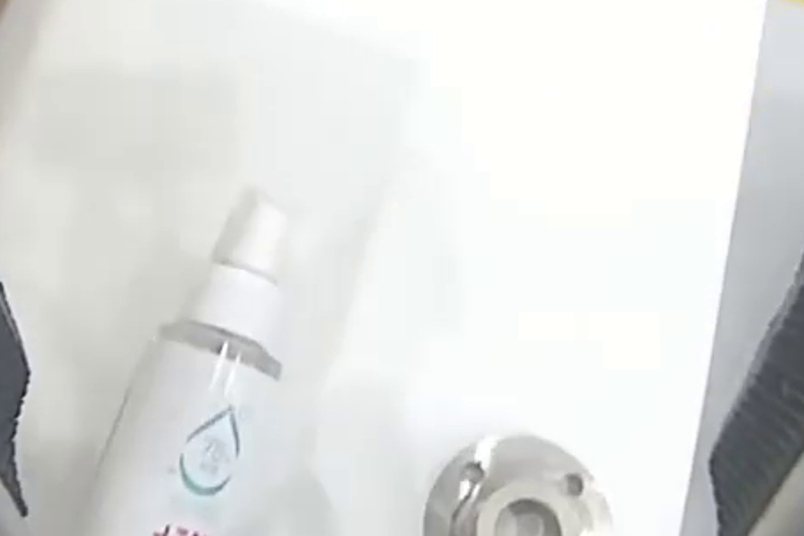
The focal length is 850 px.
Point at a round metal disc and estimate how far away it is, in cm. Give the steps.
Position in the image: (515, 515)
Opposite edges: (424, 535), (610, 535)
Apparent span = 610 - 424 = 186 px
Real span: about 5.6 cm
Depth = focal length * real span / apparent span = 850 * 5.6 / 186 = 25.6 cm
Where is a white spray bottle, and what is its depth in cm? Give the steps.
Position in the image: (187, 443)
Opposite edges: (122, 407), (258, 460)
Apparent span = sqrt((258 - 122)^2 + (460 - 407)^2) = 146 px
Real span: about 4.0 cm
Depth = focal length * real span / apparent span = 850 * 4.0 / 146 = 23.3 cm
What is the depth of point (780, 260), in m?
0.94
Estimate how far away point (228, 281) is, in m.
0.25
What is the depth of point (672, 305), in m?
0.28
